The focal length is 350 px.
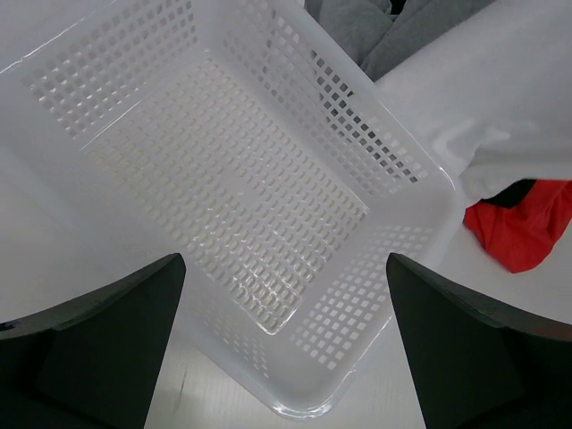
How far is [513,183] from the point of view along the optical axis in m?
0.406

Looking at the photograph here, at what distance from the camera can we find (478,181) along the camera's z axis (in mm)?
421

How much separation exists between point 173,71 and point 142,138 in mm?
79

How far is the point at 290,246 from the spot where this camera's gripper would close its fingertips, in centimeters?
23.0

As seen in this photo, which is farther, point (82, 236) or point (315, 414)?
point (315, 414)

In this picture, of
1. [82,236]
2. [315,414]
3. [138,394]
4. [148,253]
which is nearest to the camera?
[138,394]

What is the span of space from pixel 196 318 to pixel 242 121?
21.9cm

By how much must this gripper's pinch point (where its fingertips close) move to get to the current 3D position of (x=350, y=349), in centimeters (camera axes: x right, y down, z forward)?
(5.3, 8.9, 13.7)

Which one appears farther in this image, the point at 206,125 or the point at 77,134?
the point at 206,125

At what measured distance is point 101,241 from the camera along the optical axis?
0.776 ft

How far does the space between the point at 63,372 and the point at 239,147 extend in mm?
324

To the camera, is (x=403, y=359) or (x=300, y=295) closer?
(x=300, y=295)

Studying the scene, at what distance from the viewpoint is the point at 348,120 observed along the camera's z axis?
0.348 metres

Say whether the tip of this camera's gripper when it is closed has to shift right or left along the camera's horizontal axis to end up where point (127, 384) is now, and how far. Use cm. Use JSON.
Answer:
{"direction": "left", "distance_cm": 4.4}

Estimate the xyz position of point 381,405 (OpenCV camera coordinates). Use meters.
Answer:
(0.104, 0.208, 0.391)

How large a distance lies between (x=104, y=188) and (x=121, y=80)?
101mm

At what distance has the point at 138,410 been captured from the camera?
0.107m

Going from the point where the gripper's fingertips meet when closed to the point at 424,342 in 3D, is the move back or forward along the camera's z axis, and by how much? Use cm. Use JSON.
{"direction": "back", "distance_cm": 4.0}

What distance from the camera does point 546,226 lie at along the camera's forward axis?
469 mm

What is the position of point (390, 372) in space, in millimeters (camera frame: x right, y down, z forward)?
(117, 174, 399)

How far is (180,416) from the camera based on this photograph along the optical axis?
330 mm

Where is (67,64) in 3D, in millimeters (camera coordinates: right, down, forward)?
(-170, -120, 267)

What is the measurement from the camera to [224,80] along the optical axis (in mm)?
381

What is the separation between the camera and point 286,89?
1.205ft

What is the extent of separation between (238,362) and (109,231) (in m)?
0.135

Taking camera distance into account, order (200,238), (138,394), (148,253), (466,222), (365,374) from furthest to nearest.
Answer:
(466,222)
(365,374)
(200,238)
(148,253)
(138,394)

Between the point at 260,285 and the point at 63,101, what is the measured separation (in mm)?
240
